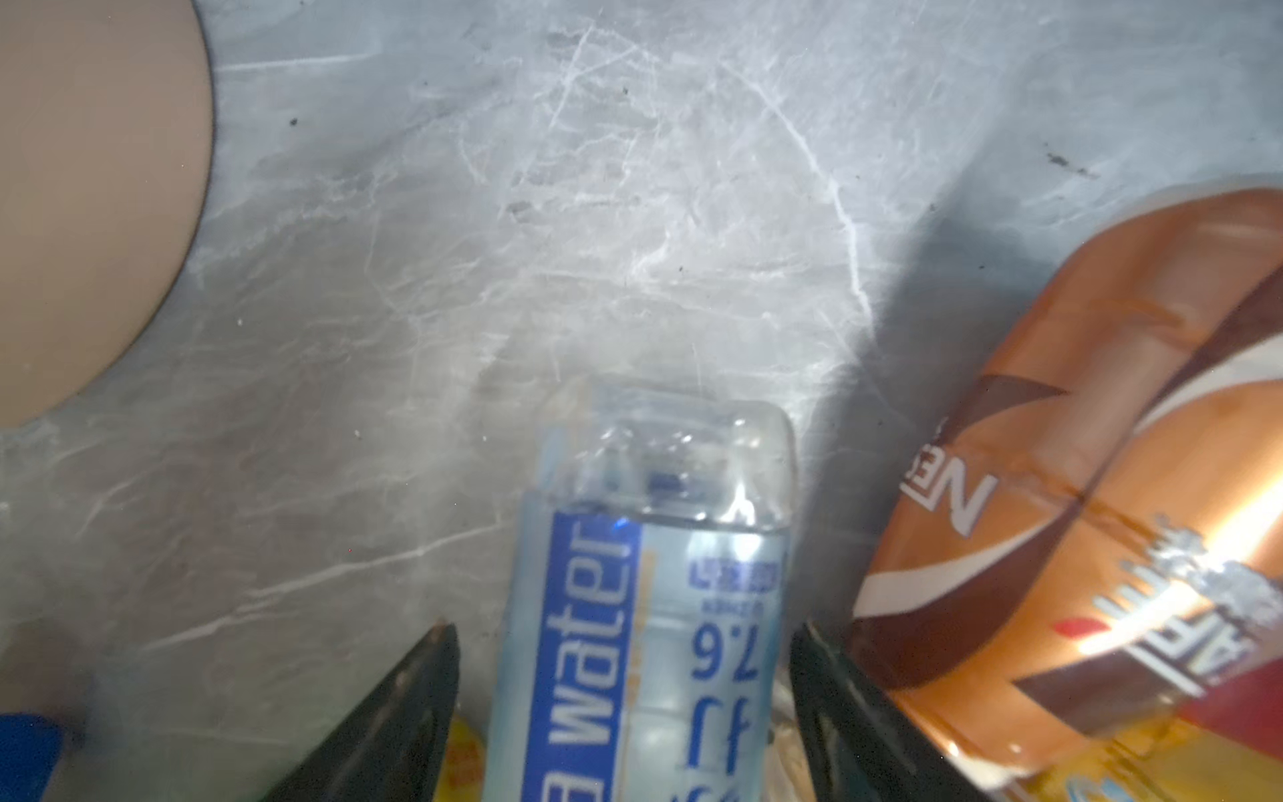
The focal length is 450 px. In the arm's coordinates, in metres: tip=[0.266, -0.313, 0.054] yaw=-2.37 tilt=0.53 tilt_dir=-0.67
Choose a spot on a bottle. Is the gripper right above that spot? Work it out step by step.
Bottle: at (1071, 591)
Where the gripper would land: (631, 583)
Error right in the image ≈ 0.078 m
Error up in the image ≈ 0.017 m
Image right, in the arm's axes = (cos(yaw), sin(yaw)) = (cos(-2.37), sin(-2.37)) = (-0.717, -0.697)
Image up, in the arm's axes = (-sin(yaw), cos(yaw)) = (0.697, -0.717)
Move = error right × image right + error up × image up = 0.078 × (-0.717, -0.697) + 0.017 × (0.697, -0.717) = (-0.044, -0.067) m
Target = tip + move = (0.266, -0.313) + (-0.044, -0.067) = (0.222, -0.380) m
Distance to move = √((-0.044)² + (-0.067)²) = 0.080 m
Lined up (within 0.02 m)? 0.080 ≥ 0.02, so no
